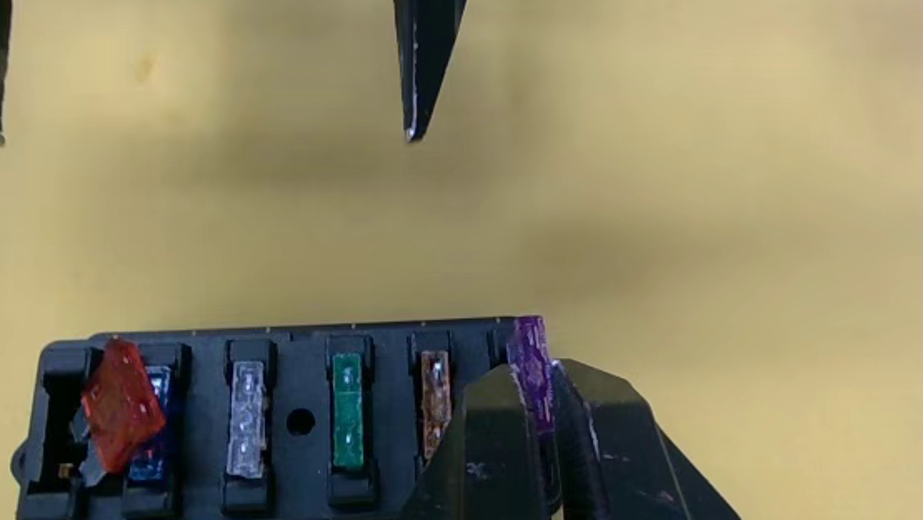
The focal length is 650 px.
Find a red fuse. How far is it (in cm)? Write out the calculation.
Position in the image: (119, 402)
Edge pixels: (103, 353), (136, 451)
Span in the image = √((136 - 103)² + (451 - 353)²) = 103 px
Real span ≈ 1.7 cm
Depth = focal length × real span / span in the image = 650 × 1.7 / 103 = 10.7 cm
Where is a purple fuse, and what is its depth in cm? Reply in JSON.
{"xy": [530, 362], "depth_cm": 10.4}
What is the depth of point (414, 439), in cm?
11.9
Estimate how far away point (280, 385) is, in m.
0.120
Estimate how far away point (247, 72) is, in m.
0.168
